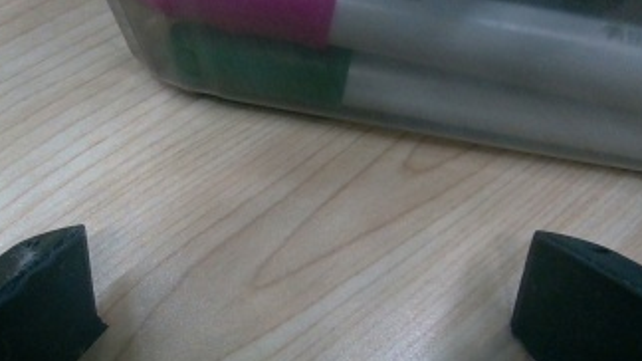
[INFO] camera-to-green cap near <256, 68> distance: 10.5 centimetres
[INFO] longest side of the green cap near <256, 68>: 4.2 centimetres
